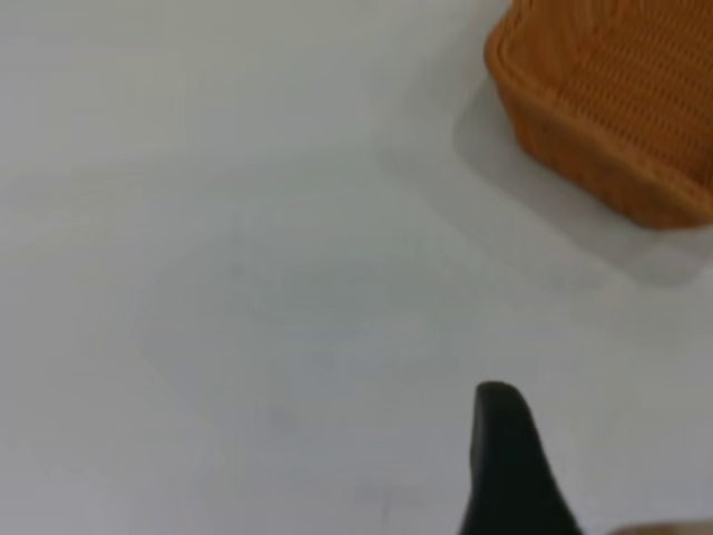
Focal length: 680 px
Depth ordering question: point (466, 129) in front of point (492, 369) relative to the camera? no
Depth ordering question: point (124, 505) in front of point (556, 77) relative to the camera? yes
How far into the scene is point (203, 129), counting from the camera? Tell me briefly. The camera is 53.3 cm from point (203, 129).
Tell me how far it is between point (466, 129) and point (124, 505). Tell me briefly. Around 35.5 cm, point to point.
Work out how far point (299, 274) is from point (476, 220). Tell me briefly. Roughly 13.4 cm in a straight line.
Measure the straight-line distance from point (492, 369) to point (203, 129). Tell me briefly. Just about 28.6 cm.
